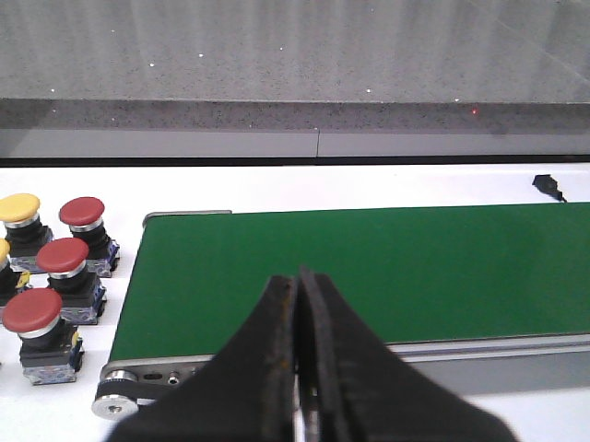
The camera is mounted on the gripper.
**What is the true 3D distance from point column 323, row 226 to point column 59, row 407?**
25.0cm or so.

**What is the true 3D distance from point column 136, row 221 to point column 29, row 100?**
19.8cm or so.

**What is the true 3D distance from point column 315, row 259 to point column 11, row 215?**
27.1cm or so.

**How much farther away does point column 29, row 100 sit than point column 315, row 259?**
16.6cm more distance.

